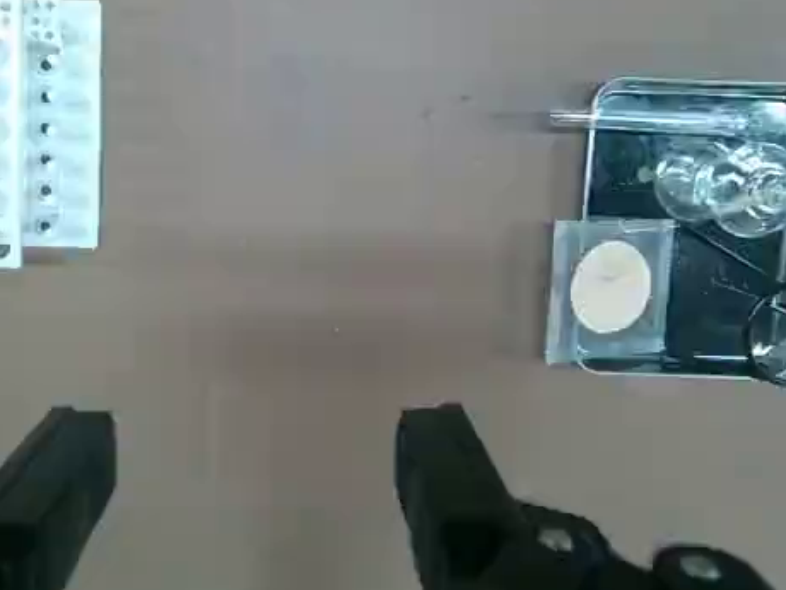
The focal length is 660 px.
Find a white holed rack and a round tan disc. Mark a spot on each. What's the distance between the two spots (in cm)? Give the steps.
White holed rack: at (12, 122), depth ~ 50.1 cm
Round tan disc: at (610, 284), depth ~ 57.9 cm
Gap in the image plane ~ 50.9 cm
Depth gap = 57.9 - 50.1 = 7.8 cm
Straight-line distance = sqrt(gap in the image plane**2 + depth gap**2) = sqrt(50.9**2 + 7.8**2) = 51.5 cm
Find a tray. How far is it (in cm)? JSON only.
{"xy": [701, 103], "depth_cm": 57.4}
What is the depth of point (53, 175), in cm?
59.1
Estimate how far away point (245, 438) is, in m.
0.623
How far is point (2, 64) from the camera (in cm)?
49.4
